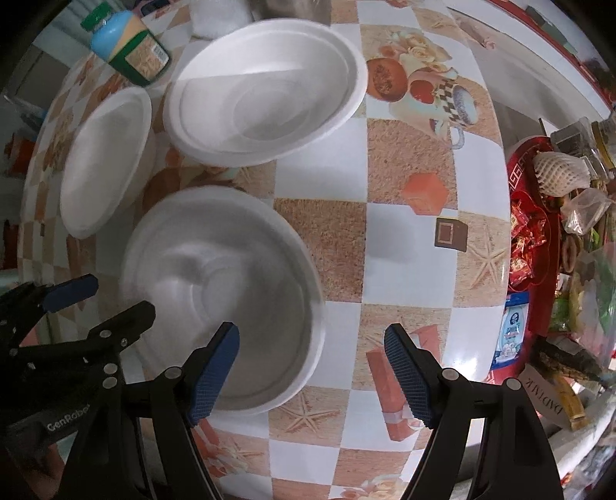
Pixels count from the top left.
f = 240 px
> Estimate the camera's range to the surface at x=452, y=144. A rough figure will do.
0.13 m
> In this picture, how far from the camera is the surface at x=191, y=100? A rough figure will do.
0.12 m
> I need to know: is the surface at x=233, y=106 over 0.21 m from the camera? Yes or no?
no
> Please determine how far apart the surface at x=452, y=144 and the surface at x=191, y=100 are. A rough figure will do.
0.19 m
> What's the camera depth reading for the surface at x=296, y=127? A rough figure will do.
0.15 m
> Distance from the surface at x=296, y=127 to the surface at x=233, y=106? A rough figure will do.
0.06 m
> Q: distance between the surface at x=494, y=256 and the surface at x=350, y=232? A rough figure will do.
0.11 m
